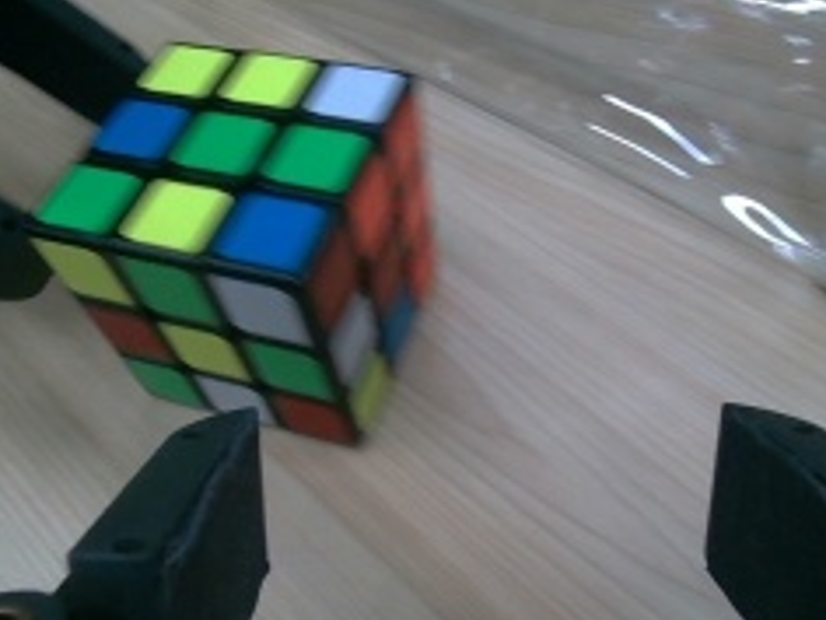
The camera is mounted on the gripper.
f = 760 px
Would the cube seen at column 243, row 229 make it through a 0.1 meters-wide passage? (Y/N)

Y

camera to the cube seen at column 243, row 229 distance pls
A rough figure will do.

0.13 meters

